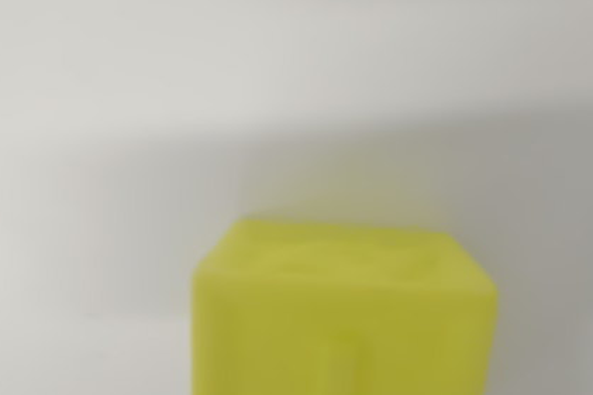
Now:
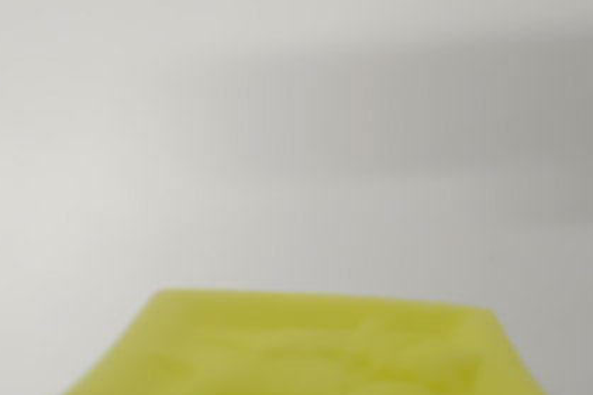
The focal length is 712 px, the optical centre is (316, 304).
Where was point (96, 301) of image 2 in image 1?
out of view
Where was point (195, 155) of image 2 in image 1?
[130, 193]
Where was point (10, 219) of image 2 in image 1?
out of view
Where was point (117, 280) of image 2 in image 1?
[10, 387]
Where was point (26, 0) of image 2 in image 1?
out of view
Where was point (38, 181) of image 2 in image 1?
out of view
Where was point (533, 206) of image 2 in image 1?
out of view
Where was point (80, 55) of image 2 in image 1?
out of view
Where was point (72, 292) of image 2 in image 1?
out of view
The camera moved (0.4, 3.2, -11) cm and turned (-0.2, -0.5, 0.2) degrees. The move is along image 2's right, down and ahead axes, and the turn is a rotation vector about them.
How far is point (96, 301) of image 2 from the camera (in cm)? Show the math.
Same point in image 1: out of view, so can't triangulate
Depth ≈ 30.5 cm
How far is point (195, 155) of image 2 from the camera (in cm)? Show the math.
Same point in image 1: (130, 193)
Lens distortion: small
Without the rotation = (130, 193) rotated by (0.2, 0.5, -0.2) degrees = (136, 191)
Disparity in x = 136 − 195 = -59 px
Pixels from centre = 136 − 316 = -180 px
Depth = (focal length × move right − pixels from centre × move ahead) / disparity = (712 × 0.4 − (-180) × (-11)) / (-59) = (284.8 − 1980) / (-59) = -1695.2 / (-59) = 28.7 cm
